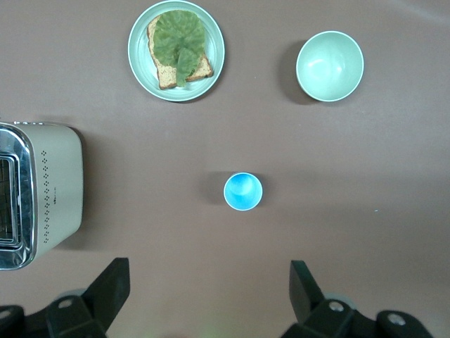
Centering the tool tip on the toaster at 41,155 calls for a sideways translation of 30.7 centimeters to the left.
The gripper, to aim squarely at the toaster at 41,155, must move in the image up.
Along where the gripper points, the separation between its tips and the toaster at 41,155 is 30.1 centimeters.
